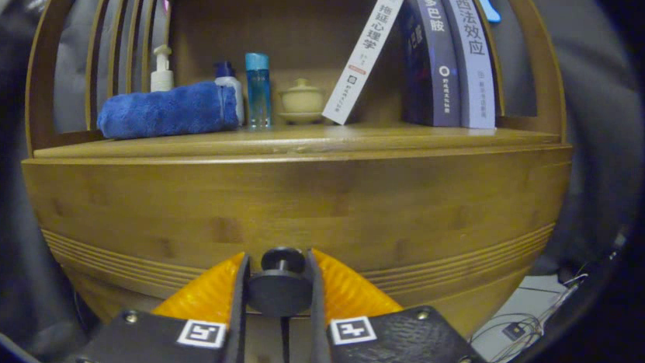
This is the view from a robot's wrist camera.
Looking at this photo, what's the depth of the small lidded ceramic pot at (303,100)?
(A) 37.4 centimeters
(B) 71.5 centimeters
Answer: A
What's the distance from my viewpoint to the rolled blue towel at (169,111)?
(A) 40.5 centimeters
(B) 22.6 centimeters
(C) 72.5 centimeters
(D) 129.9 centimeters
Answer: B
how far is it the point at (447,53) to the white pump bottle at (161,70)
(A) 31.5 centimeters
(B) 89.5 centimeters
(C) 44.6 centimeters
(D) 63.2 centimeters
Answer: C
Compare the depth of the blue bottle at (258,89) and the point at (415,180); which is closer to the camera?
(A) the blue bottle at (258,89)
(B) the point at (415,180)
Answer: B
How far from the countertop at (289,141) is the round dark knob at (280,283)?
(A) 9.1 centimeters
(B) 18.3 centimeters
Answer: A
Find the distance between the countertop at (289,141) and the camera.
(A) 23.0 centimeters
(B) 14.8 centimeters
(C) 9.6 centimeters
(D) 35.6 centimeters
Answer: B
